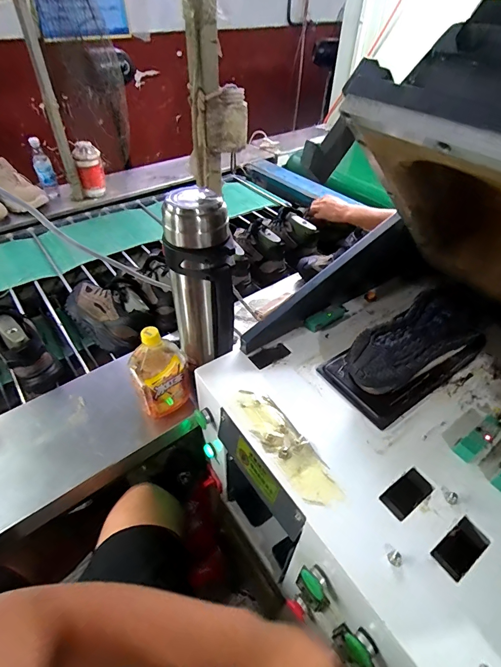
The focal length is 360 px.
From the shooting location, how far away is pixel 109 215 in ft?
5.379

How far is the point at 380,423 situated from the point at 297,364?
0.171m

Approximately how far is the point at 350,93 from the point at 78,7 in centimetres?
191.8

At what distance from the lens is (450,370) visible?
0.635 m

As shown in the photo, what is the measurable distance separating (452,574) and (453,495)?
0.093 meters

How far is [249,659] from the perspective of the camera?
384 millimetres

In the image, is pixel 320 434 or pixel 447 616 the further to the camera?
pixel 320 434

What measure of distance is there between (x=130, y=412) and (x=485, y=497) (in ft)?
2.029

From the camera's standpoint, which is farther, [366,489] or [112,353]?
[112,353]

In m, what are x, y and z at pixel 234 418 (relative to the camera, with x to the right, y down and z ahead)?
(-0.026, 0.135, 0.573)

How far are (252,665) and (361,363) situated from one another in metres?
0.391

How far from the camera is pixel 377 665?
44.8cm

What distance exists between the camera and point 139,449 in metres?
0.700

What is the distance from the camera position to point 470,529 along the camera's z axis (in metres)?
0.462

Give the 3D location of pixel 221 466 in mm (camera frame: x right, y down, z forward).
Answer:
(-61, 278, 754)

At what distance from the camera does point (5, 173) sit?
5.060 feet

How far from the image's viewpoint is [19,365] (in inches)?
31.06

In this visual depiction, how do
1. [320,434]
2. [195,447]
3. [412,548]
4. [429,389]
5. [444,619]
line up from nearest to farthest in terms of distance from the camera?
[444,619]
[412,548]
[320,434]
[429,389]
[195,447]

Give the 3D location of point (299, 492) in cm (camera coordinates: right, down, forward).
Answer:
(6.7, 21.7, 49.1)

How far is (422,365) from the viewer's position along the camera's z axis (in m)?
0.580

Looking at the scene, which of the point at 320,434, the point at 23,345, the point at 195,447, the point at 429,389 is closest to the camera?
the point at 320,434

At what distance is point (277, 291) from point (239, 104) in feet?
1.969
